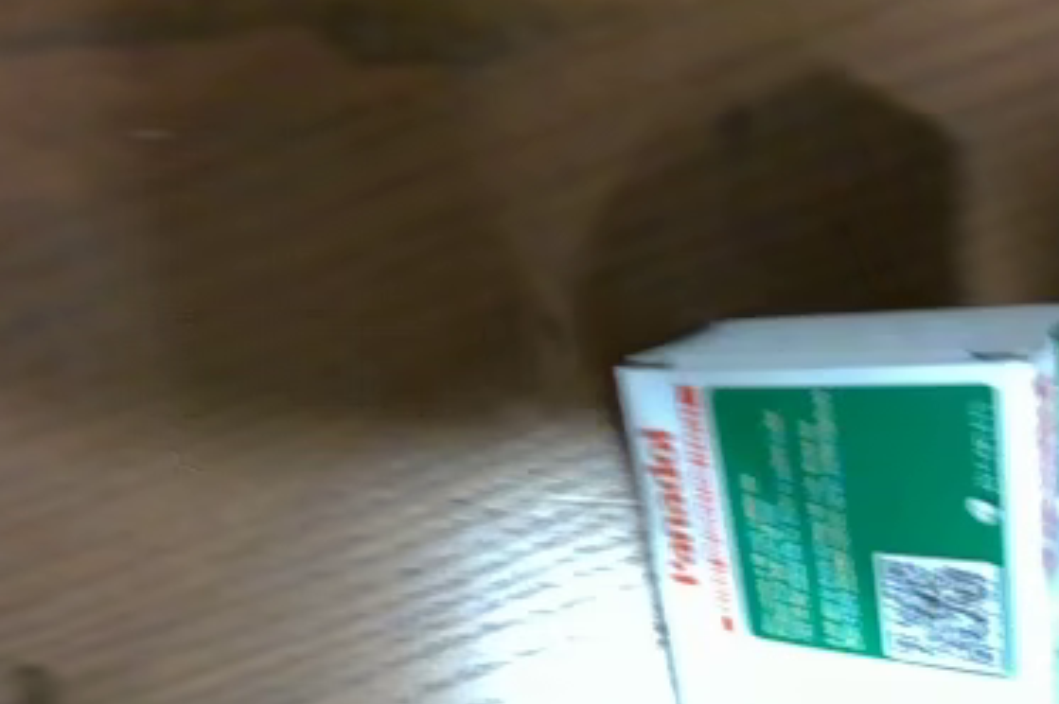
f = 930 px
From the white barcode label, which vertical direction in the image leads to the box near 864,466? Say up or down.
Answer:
up
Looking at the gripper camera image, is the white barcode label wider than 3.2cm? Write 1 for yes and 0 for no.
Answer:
0
